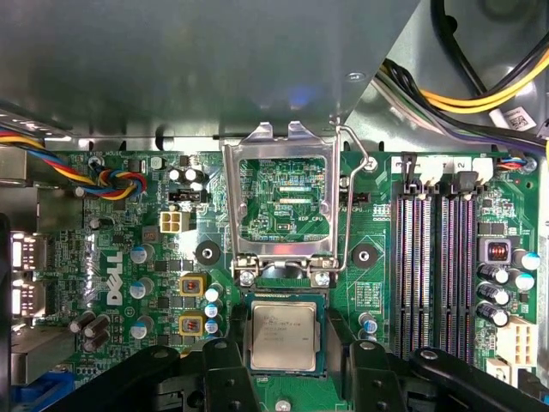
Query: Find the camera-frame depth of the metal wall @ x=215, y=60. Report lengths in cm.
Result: Close to 8.3 centimetres.
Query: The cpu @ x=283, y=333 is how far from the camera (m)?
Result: Its depth is about 0.156 metres.
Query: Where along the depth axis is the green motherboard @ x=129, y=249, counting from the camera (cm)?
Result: It's roughly 16.6 centimetres from the lens.
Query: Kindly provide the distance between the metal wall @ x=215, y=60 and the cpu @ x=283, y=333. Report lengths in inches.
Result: About 4.7 inches apart.
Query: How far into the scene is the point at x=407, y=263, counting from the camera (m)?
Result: That's 0.157 metres.
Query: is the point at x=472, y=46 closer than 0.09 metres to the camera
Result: Nope
